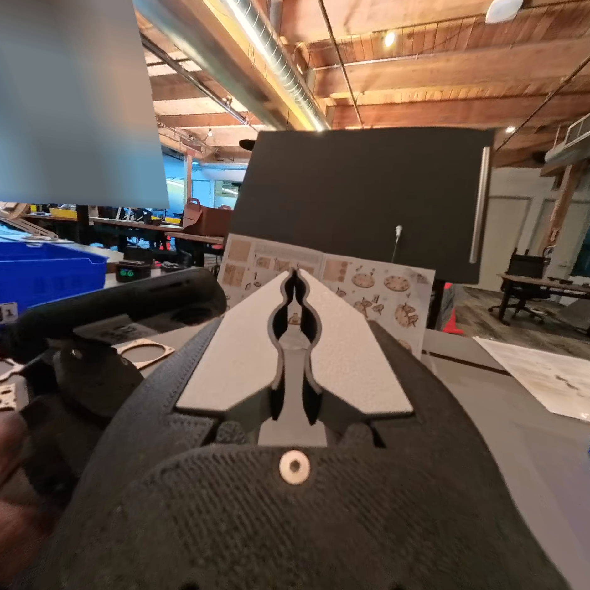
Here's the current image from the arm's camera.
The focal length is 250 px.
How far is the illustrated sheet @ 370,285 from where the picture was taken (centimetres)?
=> approx. 41.6cm
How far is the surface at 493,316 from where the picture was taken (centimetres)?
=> approx. 383.5cm
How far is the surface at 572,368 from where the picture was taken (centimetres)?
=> approx. 47.6cm
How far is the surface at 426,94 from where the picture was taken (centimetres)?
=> approx. 413.9cm
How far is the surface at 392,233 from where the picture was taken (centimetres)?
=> approx. 44.1cm
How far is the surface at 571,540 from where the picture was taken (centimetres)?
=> approx. 18.0cm
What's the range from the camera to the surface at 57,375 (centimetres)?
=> approx. 12.0cm
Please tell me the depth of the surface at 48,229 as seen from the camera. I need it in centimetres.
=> approx. 344.8cm
